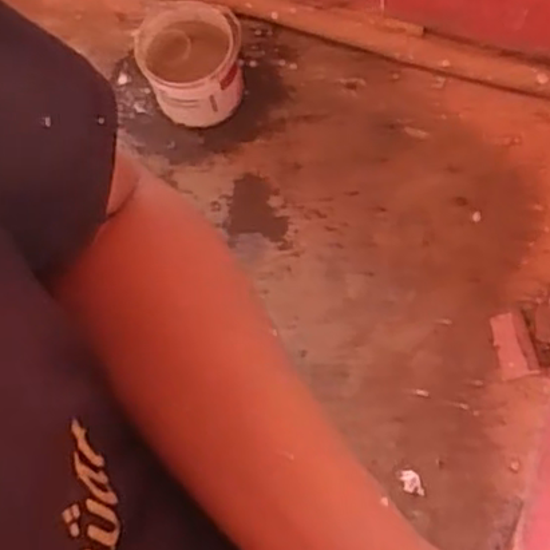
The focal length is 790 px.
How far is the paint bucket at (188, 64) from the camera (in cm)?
158.7
